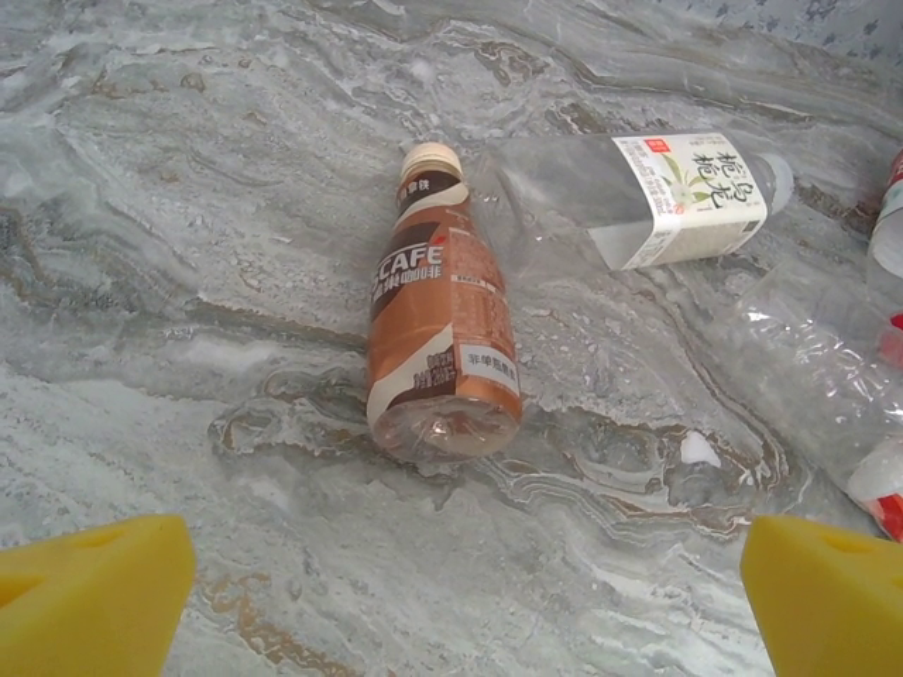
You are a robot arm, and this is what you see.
Q: Tell me the along-axis distance from the gripper's tips to the brown bottle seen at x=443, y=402. (Unit: cm) No need to be exact. Reply in plain English.
A: It's 9 cm.
Q: Can you confirm the jaws are lined up with the white label seen at x=707, y=203 to within 5 cm? Answer yes or no.
A: No
Q: Could you tell me how far to the left or right the white cap seen at x=779, y=165 is from the fingers in cm? No need to be exact. Reply in plain English.
A: Close to 19 cm to the right.
Q: What is the distance between the camera and the white cap seen at x=779, y=165 in cm? No need to be exact. Reply in plain English.
A: 33 cm from the camera.
Q: In gripper-forward terms, how far away is the white label seen at x=707, y=203 from the tips in cm? No need to be exact. Reply in plain English.
A: That'd be 22 cm.
